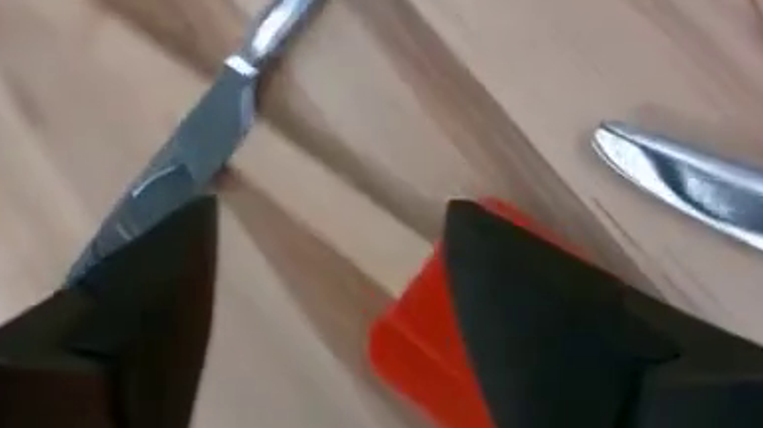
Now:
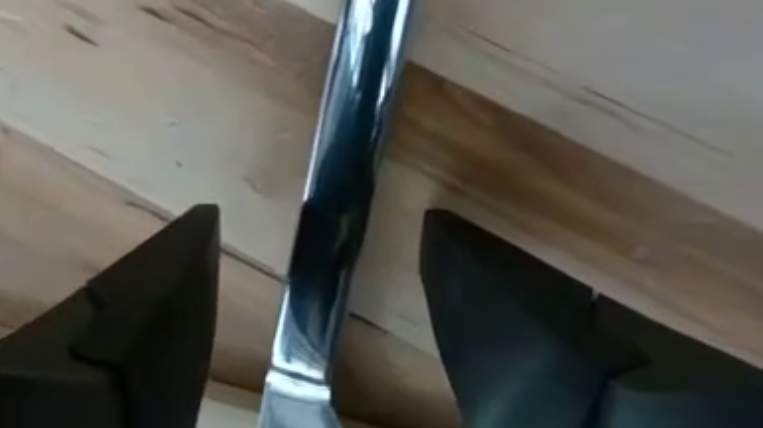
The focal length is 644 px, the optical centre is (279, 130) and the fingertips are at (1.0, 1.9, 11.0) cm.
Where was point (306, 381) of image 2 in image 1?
[247, 63]
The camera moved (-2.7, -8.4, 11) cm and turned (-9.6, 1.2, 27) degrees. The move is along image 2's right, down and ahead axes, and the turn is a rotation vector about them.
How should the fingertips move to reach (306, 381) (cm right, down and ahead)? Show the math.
Same point in image 1: (247, 63)
Lens distortion: small
Without the rotation = (247, 63) rotated by (9.6, -1.2, -27) degrees = (179, -19)
Parallax in y = -19 - 381 = -400 px
Pixels from centre = -19 - 130 = -149 px
Depth = (focal length × move down - pixels from centre × move ahead) / parallax = (644 × (-8.4) - (-149) × 11) / (-400) = (-5409.6 - (-1639)) / (-400) = -3770.6 / (-400) = 9.4 cm
Right of the camera = (x - centre x) × depth / focal length = (306 - 279) × 9.4 / 644 = 0.4 cm
Down from the camera = (y - centre y) × depth / focal length = (381 - 130) × 9.4 / 644 = 3.7 cm
From the fingertips = (right, down, depth) - fingertips = (0.4, 3.7, 9.4) - (1.0, 1.9, 11.0) = (-0.6, 1.8, -1.6) cm
Between the fingers? maybe
